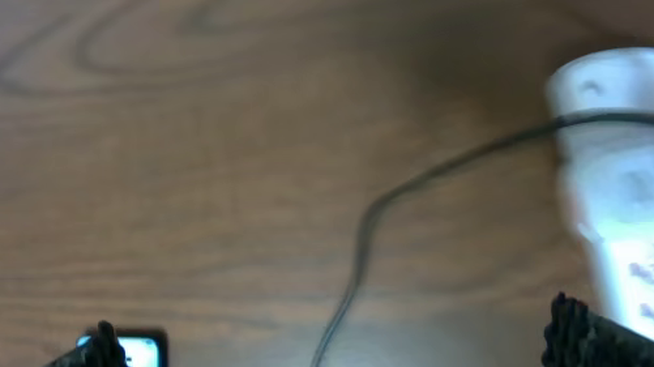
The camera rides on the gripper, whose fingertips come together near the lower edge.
The left/right displacement of the phone relative to the tool tip is 13.5 cm left.
The phone lies ahead of the gripper tips, along the gripper axis, by 16.8 cm.
